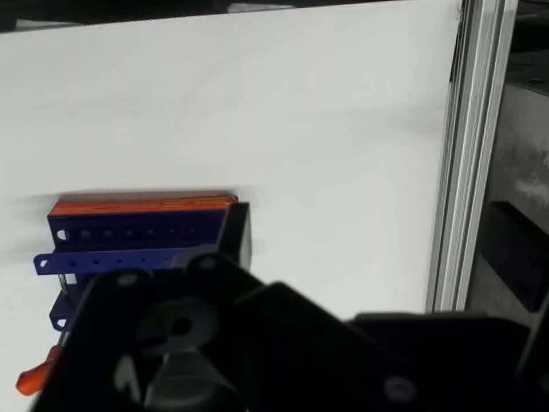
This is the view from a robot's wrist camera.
### Can you tell if the surface at x=179, y=229 is more than 20 centimeters away from the camera?
yes

### Distance of the surface at x=426, y=159 from the lens? Use a full sentence.
The surface at x=426, y=159 has a depth from the camera of 43.5 centimeters.

### does the camera sit more than 20 centimeters from the surface at x=275, y=239
yes

### Tell me how far into the scene the surface at x=11, y=87 sits, measured from the camera. Use a full sentence.
In this image, the depth of the surface at x=11, y=87 is roughly 38.3 centimeters.

### Checking: how far is the surface at x=329, y=142 from the surface at x=426, y=159? Use a full sentence.
A string stretched from the surface at x=329, y=142 to the surface at x=426, y=159 would measure 10.8 centimeters.

### Is the surface at x=329, y=142 more distant from the camera than 30 centimeters?
yes

